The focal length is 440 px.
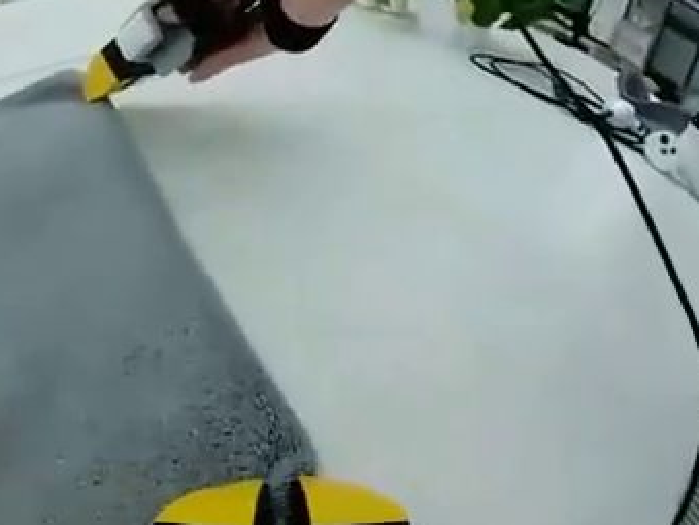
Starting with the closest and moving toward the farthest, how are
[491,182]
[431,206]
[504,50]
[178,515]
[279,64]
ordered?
[178,515], [431,206], [491,182], [279,64], [504,50]

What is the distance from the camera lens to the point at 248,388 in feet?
0.464

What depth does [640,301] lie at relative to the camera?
24.6 cm

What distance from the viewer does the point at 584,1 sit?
4.605ft

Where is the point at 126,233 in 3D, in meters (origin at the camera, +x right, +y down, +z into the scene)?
(-0.099, -0.014, 0.178)

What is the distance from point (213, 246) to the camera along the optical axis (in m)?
0.191

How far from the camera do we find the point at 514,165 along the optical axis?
33.6 centimetres

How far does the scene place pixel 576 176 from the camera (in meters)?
0.364

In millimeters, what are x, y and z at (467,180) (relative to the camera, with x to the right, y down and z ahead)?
(82, -57, 292)

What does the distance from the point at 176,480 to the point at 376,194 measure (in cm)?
18.9

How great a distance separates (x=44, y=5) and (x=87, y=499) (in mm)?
869

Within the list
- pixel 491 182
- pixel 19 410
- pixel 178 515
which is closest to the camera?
pixel 178 515

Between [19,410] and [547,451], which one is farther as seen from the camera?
[547,451]

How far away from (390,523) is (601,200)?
356mm

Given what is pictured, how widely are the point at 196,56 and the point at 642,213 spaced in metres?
0.403

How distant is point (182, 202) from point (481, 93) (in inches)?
15.50

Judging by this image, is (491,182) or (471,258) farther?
(491,182)

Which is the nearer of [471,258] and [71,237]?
[71,237]

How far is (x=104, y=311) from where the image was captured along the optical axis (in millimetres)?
143

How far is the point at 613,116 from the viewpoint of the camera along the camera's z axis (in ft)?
1.779

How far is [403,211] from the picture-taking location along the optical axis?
0.806 feet

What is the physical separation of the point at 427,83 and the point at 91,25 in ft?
1.438

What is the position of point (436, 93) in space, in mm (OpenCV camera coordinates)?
(92, -173, 421)
